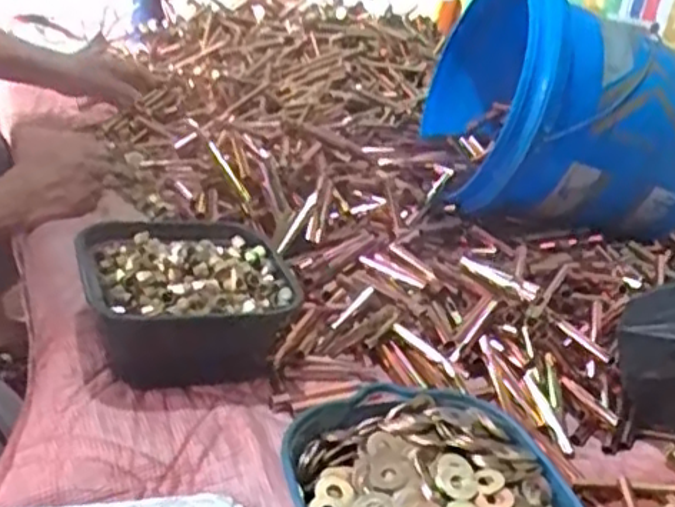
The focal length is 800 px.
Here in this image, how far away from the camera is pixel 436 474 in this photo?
1.707 feet

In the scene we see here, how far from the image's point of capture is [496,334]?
762mm

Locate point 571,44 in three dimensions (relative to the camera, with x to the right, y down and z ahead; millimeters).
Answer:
(233, -208, 791)

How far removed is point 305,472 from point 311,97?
65.0cm

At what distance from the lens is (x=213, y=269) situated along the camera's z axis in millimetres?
698

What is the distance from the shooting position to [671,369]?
65.3 cm

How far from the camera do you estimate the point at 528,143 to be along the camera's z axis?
80.3 cm

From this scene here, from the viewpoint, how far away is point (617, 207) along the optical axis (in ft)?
2.868

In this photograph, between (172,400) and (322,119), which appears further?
(322,119)

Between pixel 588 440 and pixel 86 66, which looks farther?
pixel 86 66

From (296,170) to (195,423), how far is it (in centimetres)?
39.3

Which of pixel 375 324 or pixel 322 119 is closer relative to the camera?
pixel 375 324

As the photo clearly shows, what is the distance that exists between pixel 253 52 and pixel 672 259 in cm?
72.7

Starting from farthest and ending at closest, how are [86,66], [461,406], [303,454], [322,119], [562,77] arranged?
[86,66] → [322,119] → [562,77] → [461,406] → [303,454]

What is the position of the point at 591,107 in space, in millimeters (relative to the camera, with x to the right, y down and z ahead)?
(260, -149, 811)

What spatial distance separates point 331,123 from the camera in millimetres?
1081

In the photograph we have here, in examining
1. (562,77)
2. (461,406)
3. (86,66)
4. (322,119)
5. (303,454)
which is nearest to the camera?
(303,454)

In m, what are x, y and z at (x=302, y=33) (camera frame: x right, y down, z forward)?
(-0.059, -0.371, 1.354)

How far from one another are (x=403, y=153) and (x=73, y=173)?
0.391 metres

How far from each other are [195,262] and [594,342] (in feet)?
1.256

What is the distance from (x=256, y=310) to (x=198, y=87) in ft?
2.010

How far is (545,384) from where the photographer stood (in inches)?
28.62

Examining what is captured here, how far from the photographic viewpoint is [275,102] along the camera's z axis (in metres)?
1.113
